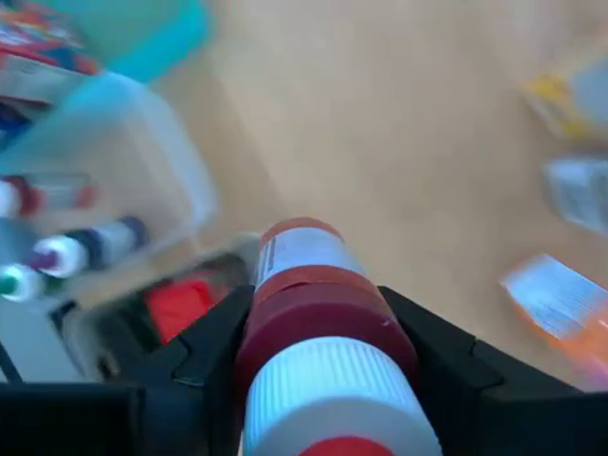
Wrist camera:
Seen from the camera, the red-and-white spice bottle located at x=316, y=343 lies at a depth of 68 mm.
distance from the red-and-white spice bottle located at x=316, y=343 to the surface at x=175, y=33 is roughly 290 mm
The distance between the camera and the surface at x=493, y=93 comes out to 302 mm.
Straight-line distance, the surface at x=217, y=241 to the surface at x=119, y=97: 142 mm.
